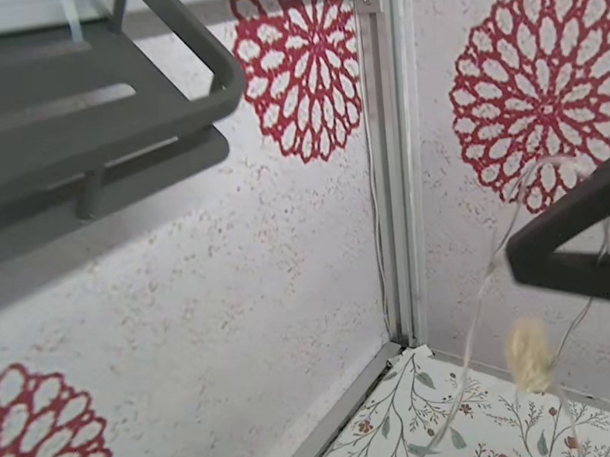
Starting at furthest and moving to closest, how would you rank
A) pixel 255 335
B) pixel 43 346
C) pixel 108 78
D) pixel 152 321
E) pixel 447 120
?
pixel 447 120
pixel 255 335
pixel 152 321
pixel 43 346
pixel 108 78

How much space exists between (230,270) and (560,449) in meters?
0.346

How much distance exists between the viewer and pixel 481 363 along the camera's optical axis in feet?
1.903

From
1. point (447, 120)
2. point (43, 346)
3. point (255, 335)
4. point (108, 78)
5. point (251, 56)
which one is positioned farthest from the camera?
point (447, 120)

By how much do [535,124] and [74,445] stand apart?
1.523ft

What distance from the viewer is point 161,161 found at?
268mm

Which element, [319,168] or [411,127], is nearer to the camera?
[319,168]

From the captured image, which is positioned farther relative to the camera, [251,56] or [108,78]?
[251,56]

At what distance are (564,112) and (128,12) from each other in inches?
14.79

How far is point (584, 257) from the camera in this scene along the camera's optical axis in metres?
0.163

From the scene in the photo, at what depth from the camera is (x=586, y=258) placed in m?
0.163

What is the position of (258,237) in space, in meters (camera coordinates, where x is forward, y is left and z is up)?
(0.451, 0.035, -0.010)

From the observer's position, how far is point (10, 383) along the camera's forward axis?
32.9cm

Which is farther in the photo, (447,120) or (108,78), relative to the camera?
(447,120)

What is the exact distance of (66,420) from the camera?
35.5 cm

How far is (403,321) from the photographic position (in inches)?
24.77

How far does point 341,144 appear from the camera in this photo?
519mm

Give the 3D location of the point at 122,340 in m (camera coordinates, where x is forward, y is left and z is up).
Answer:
(0.375, 0.118, -0.073)

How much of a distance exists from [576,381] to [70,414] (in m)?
0.473

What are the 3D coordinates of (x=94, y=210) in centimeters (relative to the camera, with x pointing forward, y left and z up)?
(24.0, 8.4, 0.5)

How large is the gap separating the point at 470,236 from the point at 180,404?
0.365 m

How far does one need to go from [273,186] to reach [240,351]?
0.133m

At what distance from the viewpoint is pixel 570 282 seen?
16.3 centimetres
